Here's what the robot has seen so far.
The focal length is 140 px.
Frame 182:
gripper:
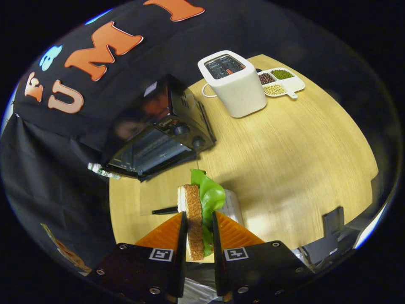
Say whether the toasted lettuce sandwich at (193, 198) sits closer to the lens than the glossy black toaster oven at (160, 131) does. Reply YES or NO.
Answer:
YES.
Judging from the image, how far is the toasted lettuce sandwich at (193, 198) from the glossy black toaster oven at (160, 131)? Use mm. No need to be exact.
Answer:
Taking depth into account, the toasted lettuce sandwich at (193, 198) and the glossy black toaster oven at (160, 131) are 190 millimetres apart.
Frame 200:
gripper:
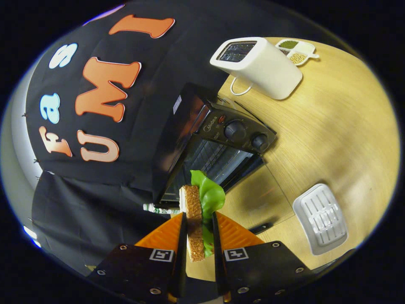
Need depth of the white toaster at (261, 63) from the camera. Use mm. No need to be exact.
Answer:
The white toaster at (261, 63) appears at a camera distance of 183 millimetres.
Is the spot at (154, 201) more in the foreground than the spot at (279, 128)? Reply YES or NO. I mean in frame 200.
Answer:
NO.
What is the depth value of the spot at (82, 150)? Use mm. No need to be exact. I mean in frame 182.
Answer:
The camera depth at the spot at (82, 150) is 814 millimetres.
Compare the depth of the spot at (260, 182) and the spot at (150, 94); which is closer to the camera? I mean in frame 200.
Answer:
Comparing the spot at (260, 182) with the spot at (150, 94), the nearer to the camera is the spot at (260, 182).
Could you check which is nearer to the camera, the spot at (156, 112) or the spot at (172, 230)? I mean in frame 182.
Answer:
For the spot at (156, 112) versus the spot at (172, 230), closer to the camera is the spot at (172, 230).
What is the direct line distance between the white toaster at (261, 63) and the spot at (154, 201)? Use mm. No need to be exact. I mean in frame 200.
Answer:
The distance from the white toaster at (261, 63) to the spot at (154, 201) is 440 millimetres.
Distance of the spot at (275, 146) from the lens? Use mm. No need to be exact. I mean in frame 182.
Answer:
The estimated depth of the spot at (275, 146) from the camera is 308 millimetres.
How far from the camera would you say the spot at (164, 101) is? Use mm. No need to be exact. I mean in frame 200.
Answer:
In camera coordinates, the spot at (164, 101) has a depth of 604 millimetres.
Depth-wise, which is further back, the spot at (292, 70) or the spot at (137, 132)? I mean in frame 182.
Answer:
As for the spot at (292, 70) and the spot at (137, 132), the farther away is the spot at (292, 70).
